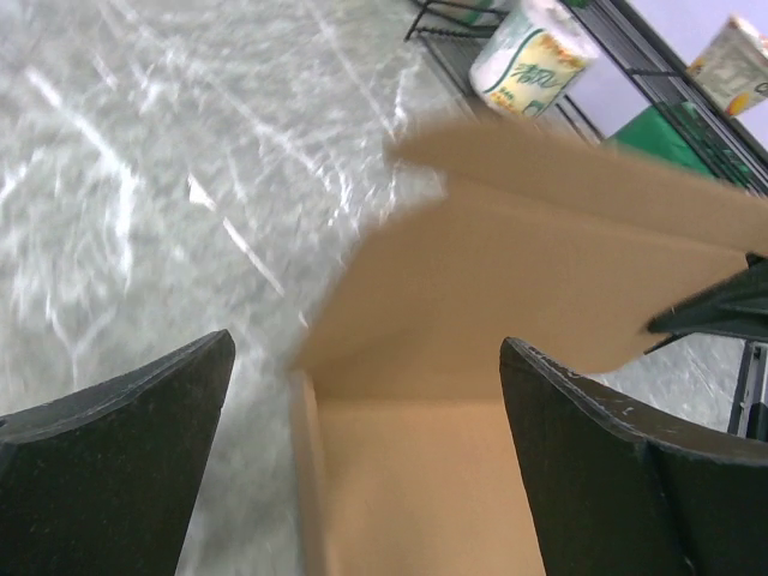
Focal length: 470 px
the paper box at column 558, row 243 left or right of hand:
right
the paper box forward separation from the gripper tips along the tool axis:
6 cm
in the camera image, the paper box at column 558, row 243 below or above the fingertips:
above
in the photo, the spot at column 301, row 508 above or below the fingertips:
below
